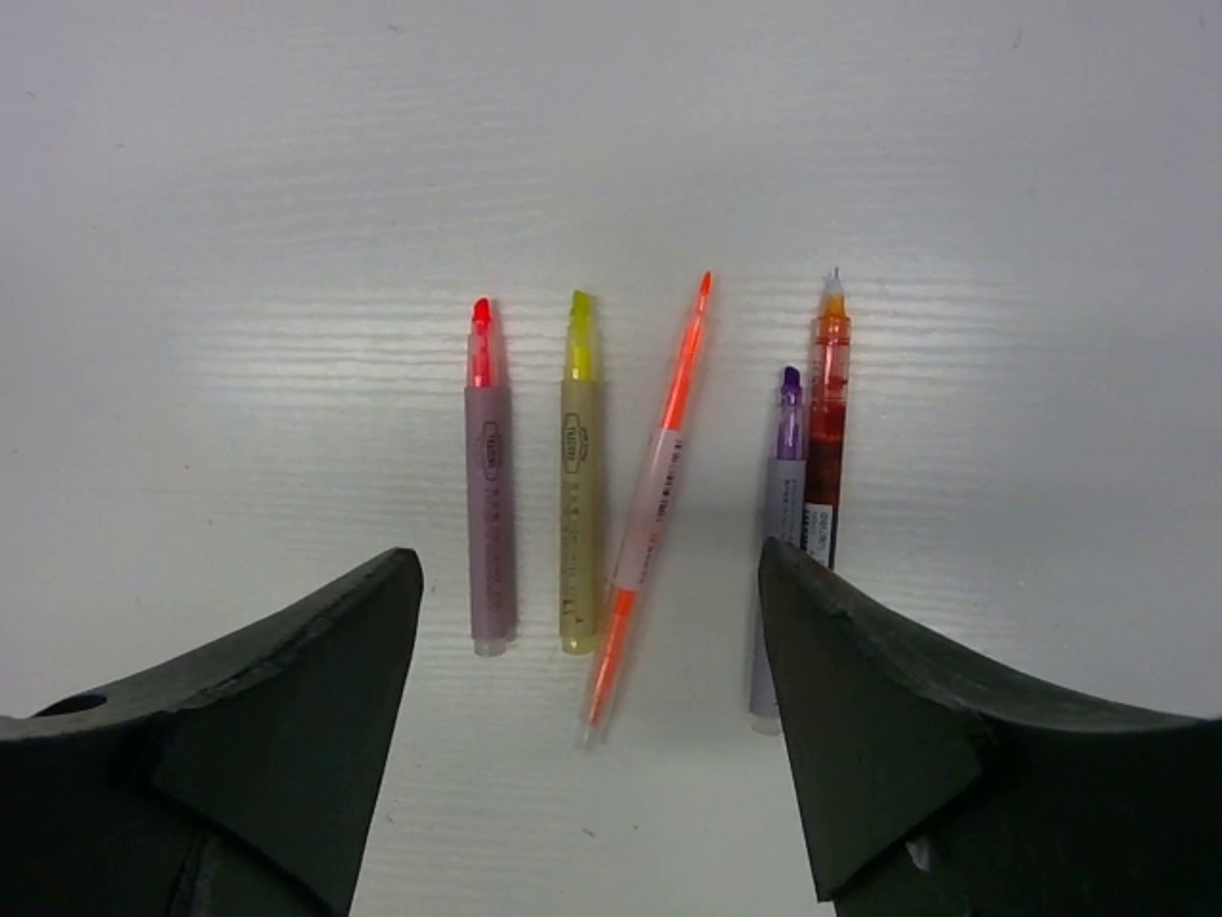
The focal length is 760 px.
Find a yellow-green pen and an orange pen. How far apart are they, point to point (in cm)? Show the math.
Yellow-green pen: pixel (579, 386), depth ≈ 21.6 cm
Orange pen: pixel (652, 501), depth ≈ 22.2 cm
Gap across the image ≈ 3.9 cm
Depth gap = 22.2 − 21.6 = 0.6 cm
Total distance = √(gap across the image² + depth gap²) = √(3.9² + 0.6²) = 3.9 cm
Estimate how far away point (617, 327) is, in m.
0.22
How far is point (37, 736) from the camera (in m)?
0.06
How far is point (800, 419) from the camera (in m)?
0.21
